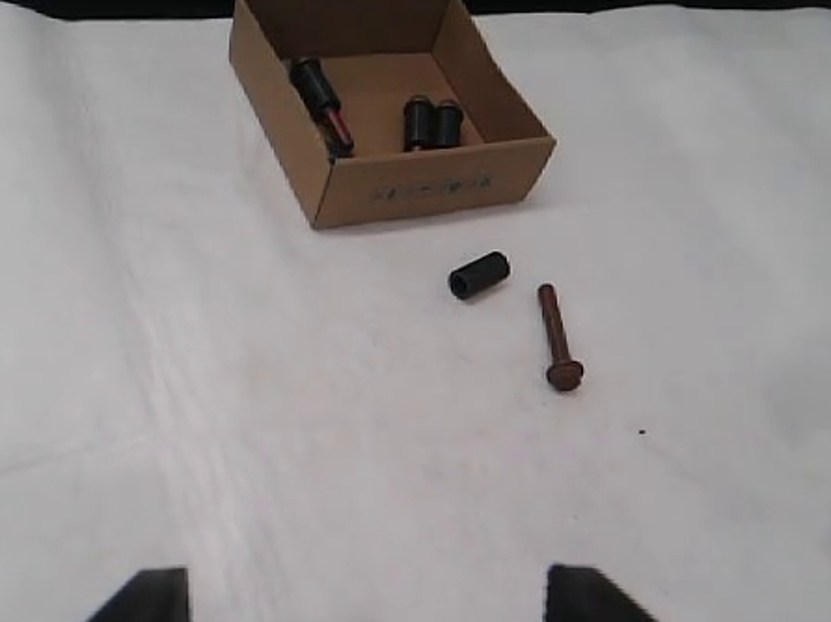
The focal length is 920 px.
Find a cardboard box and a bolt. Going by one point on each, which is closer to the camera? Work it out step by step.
Cardboard box: at (390, 43), depth ≈ 64.2 cm
Bolt: at (565, 373), depth ≈ 51.0 cm
Depths: 51.0 < 64.2
Answer: bolt
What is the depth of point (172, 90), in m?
0.572
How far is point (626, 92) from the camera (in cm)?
69.5
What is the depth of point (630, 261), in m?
0.597
